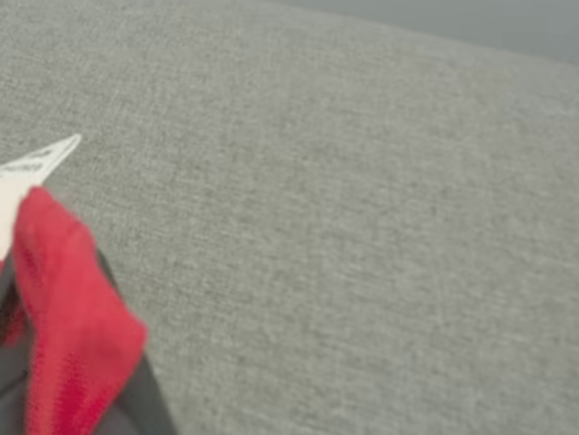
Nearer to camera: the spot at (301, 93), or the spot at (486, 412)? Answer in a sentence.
The spot at (486, 412) is in front.
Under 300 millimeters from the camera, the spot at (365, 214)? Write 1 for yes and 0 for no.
1
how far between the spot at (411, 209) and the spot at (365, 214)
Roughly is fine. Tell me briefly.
About 15 millimeters apart.
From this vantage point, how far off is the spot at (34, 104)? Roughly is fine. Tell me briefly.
192 millimeters.
